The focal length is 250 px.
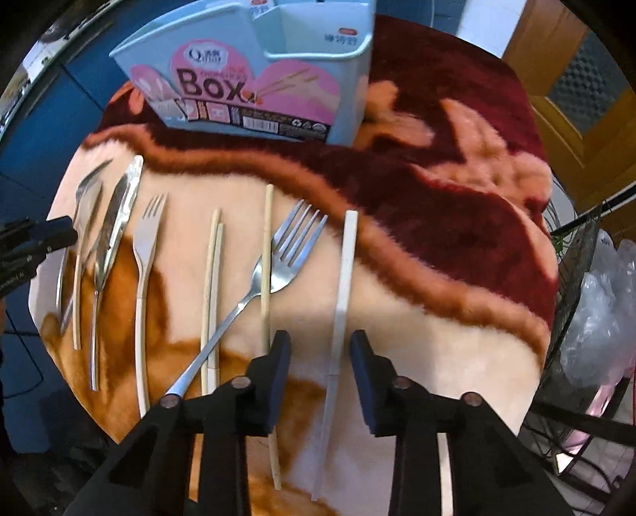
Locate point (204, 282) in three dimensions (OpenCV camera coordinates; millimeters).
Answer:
(-70, 4, 137)

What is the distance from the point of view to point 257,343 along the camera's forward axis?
128 mm

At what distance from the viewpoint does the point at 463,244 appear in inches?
5.09

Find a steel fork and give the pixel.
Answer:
[278,266]

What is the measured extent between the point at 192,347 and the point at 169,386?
3.6cm

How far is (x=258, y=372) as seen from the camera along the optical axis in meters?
0.09

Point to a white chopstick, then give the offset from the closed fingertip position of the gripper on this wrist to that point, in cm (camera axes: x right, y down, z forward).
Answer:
(344, 278), offset (1.2, -3.5, -0.2)

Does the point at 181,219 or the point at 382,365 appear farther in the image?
the point at 181,219

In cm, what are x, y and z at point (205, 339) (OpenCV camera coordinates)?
(-6.6, 3.7, 12.9)

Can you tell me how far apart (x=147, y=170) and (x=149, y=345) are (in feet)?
0.47

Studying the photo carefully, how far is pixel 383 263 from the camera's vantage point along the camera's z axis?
0.431 ft

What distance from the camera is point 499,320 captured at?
120 millimetres

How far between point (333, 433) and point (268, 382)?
0.222 feet

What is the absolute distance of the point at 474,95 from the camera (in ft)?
0.50

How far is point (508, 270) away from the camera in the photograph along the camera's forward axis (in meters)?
0.12

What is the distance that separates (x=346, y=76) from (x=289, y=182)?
0.07 metres

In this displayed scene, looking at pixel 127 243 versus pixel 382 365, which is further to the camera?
pixel 127 243

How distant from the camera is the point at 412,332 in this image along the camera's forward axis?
0.12m

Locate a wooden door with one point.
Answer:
[584,99]

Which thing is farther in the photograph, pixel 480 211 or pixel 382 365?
pixel 480 211
